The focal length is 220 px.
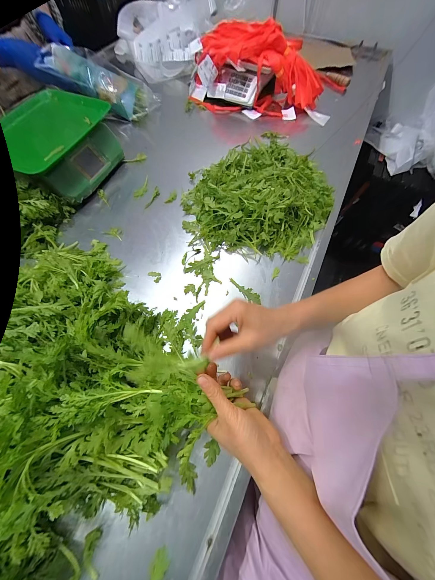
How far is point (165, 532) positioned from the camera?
1.032 feet

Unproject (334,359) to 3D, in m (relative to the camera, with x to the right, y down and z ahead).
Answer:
(0.104, 0.062, 0.200)

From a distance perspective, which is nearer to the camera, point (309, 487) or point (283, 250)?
point (309, 487)

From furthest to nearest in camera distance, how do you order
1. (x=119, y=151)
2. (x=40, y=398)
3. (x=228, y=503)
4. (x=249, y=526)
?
(x=119, y=151) > (x=249, y=526) > (x=228, y=503) > (x=40, y=398)

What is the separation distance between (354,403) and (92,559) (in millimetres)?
411

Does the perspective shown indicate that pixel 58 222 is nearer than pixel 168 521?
No

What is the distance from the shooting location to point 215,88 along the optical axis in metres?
0.716

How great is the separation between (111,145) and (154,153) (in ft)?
0.800

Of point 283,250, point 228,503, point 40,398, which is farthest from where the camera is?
point 283,250

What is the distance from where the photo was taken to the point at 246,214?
50.9cm

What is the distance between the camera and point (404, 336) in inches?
6.90

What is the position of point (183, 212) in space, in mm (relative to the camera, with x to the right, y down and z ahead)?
(-86, -195, 562)

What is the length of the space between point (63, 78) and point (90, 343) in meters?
0.747

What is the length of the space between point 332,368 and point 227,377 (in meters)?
0.150

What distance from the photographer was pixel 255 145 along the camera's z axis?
66.7 centimetres

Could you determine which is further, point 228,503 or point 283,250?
point 283,250

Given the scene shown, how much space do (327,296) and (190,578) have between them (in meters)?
0.418

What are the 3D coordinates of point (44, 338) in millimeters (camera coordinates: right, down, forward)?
(-284, 79, 367)

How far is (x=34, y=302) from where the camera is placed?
39.0cm

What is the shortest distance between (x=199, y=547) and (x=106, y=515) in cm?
13.9

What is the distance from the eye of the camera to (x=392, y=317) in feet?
0.656

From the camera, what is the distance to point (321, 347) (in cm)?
33.6

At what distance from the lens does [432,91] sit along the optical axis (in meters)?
0.965
